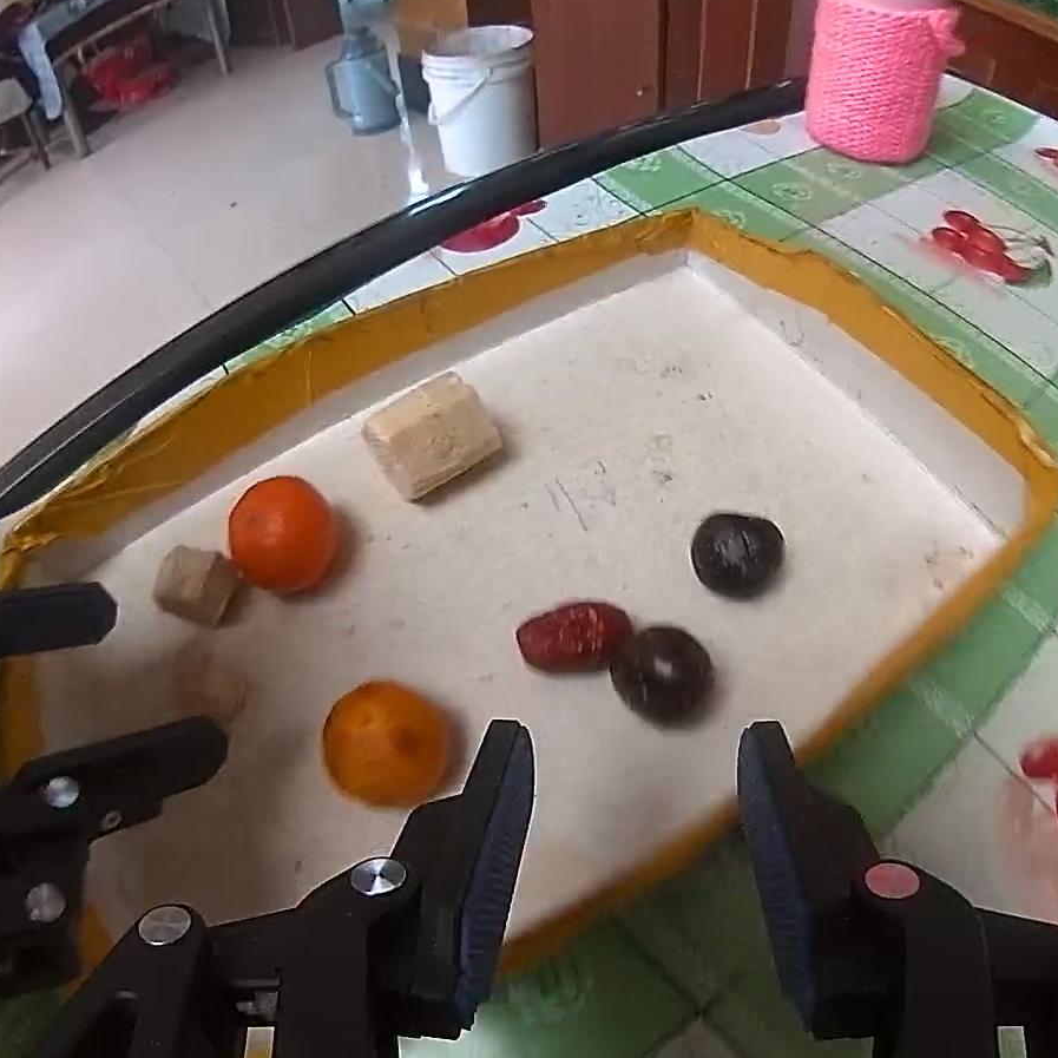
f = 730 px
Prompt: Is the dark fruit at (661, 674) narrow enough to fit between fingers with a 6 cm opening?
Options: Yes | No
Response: Yes

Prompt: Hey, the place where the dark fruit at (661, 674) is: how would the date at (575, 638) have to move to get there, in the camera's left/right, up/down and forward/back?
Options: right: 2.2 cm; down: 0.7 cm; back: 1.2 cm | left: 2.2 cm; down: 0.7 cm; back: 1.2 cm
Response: right: 2.2 cm; down: 0.7 cm; back: 1.2 cm

